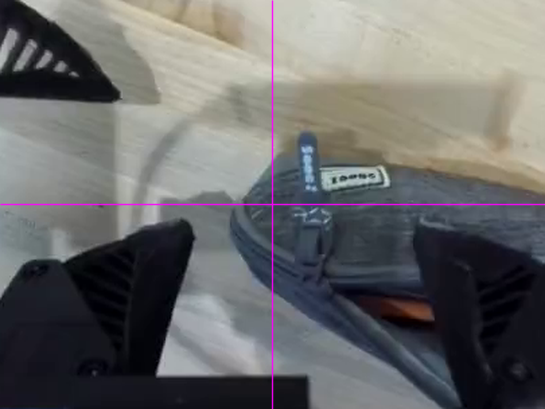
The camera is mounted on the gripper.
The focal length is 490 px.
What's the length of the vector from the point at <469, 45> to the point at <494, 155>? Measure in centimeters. Around 6.5 cm.
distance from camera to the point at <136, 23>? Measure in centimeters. I'd estimate 27.8 cm.
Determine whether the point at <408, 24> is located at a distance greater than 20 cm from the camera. Yes.
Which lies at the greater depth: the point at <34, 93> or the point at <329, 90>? Farther: the point at <329, 90>
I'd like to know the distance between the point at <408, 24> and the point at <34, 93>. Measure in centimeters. approx 19.4 cm
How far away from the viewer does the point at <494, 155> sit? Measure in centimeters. It's roughly 28.0 cm from the lens.
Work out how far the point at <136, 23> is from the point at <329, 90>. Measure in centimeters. roughly 11.4 cm
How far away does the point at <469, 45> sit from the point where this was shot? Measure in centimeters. Somewhere near 27.2 cm.
